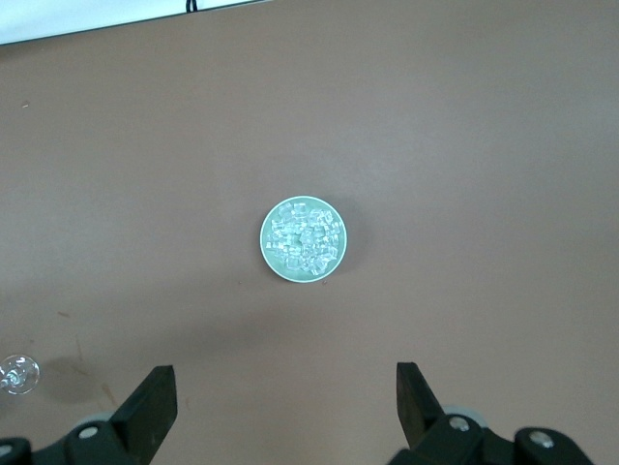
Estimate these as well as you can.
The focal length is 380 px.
the spot at (253,301) distance from the spot at (435,49) (inches): 20.5
the spot at (253,301) distance from lens (inches): 25.2
the spot at (140,234) z-depth (inches): 24.9
the spot at (152,296) camera range (inches): 25.2
range to the spot at (194,207) (inches): 24.8
camera-to-spot at (314,15) distance (inches): 24.1
distance camera to the spot at (435,49) (inches): 24.3
